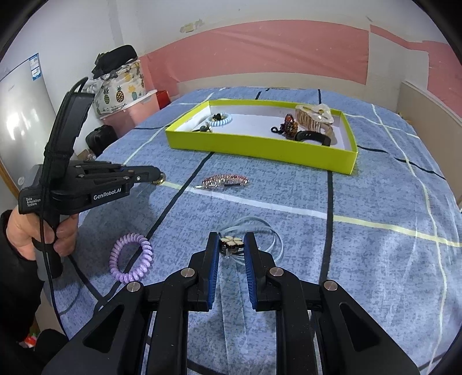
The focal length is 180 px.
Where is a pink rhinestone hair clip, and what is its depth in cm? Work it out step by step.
Location: (223, 181)
Edges: (201, 182), (247, 178)
Size in pixels = √((247 − 201)² + (182 − 178)²) = 46 px
Actual size ≈ 5.2 cm
Depth = focal length × actual size ÷ size in pixels = 180 × 5.2 ÷ 46 = 20.3 cm
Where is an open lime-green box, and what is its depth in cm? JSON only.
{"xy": [260, 147], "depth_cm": 21.2}
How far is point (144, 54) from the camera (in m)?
1.33
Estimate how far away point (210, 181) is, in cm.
20.1
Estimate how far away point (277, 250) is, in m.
0.14
